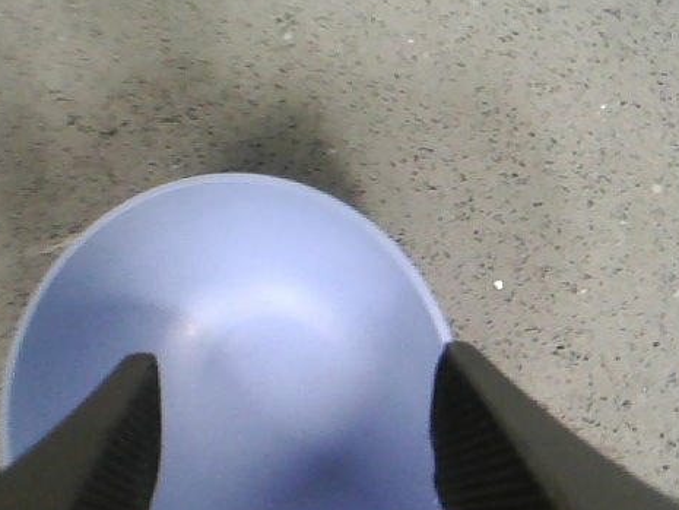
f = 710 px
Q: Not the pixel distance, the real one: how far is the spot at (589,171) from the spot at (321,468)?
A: ~6.2 inches
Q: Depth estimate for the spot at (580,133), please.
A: ~11.6 inches
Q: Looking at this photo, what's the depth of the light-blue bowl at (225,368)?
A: ~11.6 inches
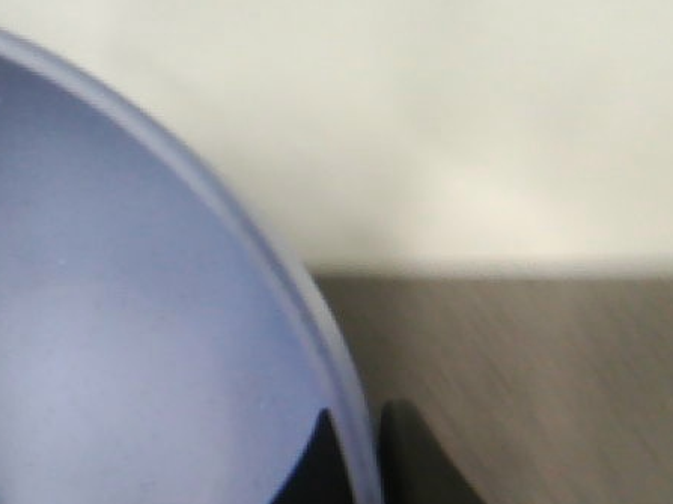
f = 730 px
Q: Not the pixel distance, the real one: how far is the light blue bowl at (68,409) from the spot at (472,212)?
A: ~12.0 inches
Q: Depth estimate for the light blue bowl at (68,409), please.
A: ~6.7 inches
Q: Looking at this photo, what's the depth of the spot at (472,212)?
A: ~17.1 inches
